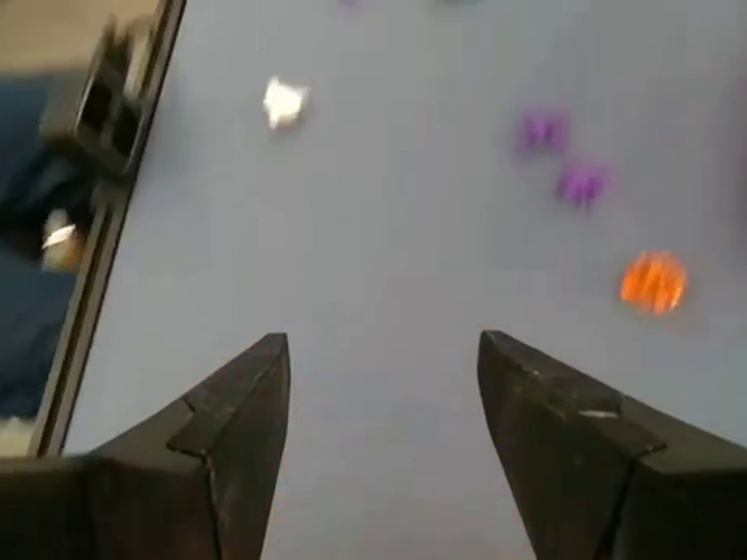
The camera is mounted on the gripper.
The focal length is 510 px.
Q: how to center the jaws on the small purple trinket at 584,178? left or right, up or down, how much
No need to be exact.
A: I'd say 114 millimeters to the right and 14 millimeters up.
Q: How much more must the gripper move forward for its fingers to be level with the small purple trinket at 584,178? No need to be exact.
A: About 158 millimeters.
